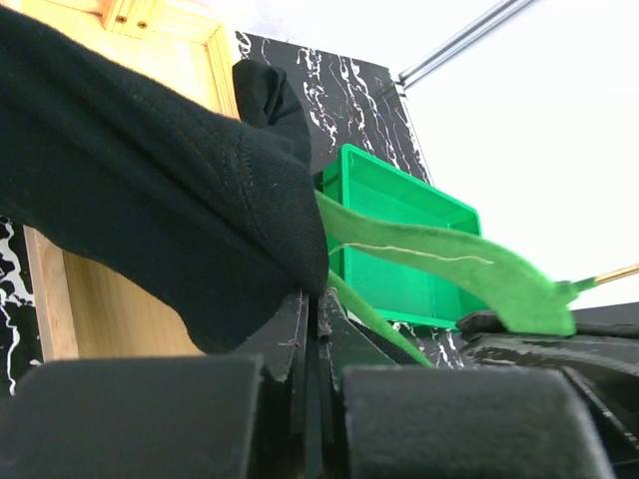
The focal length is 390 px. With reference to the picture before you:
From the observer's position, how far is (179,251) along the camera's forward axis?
141mm

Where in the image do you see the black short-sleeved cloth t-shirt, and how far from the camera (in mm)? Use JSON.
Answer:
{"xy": [150, 170], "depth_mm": 126}

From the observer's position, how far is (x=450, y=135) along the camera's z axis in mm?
860

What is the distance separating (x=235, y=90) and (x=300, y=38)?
24.5 cm

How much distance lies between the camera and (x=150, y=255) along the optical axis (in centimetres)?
14.3

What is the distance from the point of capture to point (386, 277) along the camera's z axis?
0.632 m

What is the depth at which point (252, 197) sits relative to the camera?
0.392 feet

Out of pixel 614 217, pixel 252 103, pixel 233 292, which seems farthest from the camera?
pixel 614 217

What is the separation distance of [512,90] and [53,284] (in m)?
0.813

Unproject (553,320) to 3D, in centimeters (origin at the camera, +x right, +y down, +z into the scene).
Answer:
(8.7, 2.9, 14.4)

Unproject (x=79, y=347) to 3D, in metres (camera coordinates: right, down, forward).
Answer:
(-0.208, 0.090, 0.331)

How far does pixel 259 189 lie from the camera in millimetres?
120

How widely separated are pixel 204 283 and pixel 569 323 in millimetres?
137

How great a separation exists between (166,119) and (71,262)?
29.6cm

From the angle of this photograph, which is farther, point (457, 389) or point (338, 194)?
point (338, 194)

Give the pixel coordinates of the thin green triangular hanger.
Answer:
(439,264)

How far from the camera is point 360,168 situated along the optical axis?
603 mm

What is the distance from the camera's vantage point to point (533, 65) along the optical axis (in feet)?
2.377

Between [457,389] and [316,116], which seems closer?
[457,389]
